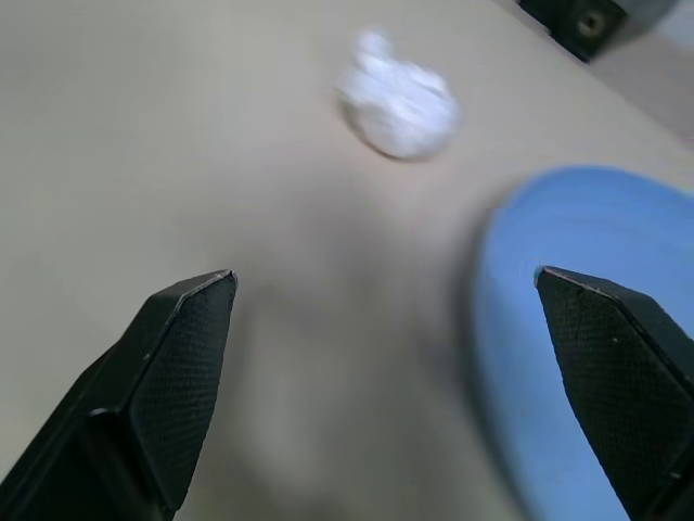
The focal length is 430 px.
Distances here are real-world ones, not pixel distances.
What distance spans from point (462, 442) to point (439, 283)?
2.12 inches

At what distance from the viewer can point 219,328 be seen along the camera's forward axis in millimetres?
89

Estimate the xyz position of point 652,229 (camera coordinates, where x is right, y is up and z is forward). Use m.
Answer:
(0.146, 0.013, 0.200)

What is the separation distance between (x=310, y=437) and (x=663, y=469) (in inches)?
2.92

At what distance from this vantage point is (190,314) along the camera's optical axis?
0.244 ft

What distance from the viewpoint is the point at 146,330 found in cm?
6.7

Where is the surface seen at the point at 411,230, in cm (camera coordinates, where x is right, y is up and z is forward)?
(2.6, 1.0, 16.4)

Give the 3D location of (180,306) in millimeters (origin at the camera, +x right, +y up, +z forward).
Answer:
(-27, -8, 72)

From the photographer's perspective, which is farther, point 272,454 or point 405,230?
point 405,230

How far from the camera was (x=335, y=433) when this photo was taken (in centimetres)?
11.2

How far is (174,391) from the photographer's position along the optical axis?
2.66 inches

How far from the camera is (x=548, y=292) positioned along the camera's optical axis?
9.6 centimetres

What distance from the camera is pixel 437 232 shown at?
0.546 ft

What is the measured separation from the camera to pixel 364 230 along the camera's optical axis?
0.514ft

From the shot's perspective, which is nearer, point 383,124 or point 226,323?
point 226,323

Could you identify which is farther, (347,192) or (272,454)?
(347,192)

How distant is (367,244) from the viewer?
153mm

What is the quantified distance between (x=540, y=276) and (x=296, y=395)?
0.225 feet

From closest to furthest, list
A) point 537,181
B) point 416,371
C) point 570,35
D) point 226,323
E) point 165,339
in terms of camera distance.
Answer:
1. point 165,339
2. point 226,323
3. point 416,371
4. point 537,181
5. point 570,35

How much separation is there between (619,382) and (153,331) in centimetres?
7.6

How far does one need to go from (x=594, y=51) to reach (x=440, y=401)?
1.065 feet

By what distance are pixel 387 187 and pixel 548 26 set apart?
0.275 m

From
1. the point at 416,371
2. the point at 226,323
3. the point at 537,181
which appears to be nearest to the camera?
the point at 226,323
